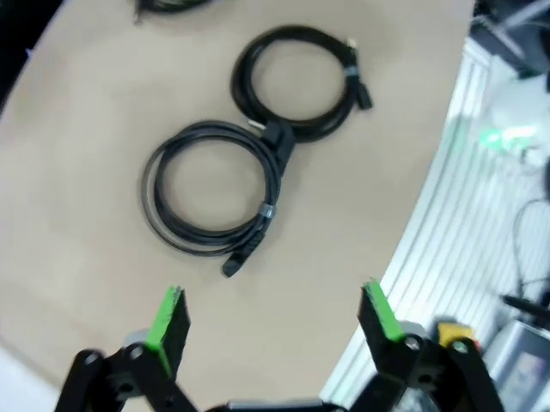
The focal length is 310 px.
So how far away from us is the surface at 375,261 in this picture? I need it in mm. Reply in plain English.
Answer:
The surface at 375,261 sits 371 millimetres from the camera.
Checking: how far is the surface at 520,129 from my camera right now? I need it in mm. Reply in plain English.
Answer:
Measured from the camera, the surface at 520,129 is 466 millimetres away.
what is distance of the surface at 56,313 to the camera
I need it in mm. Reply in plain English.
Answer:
The estimated depth of the surface at 56,313 from the camera is 339 millimetres.
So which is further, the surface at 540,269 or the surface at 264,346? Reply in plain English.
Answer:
Of the pair the surface at 540,269 and the surface at 264,346, the one farther out is the surface at 540,269.
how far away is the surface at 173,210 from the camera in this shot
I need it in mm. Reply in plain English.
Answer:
The scene depth at the surface at 173,210 is 348 millimetres.
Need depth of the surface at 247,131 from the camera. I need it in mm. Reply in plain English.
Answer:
From the viewpoint of this photo, the surface at 247,131 is 326 millimetres away.
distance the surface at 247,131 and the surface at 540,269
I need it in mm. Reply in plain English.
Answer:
In the real scene, the surface at 247,131 and the surface at 540,269 are separated by 781 millimetres, point to point.
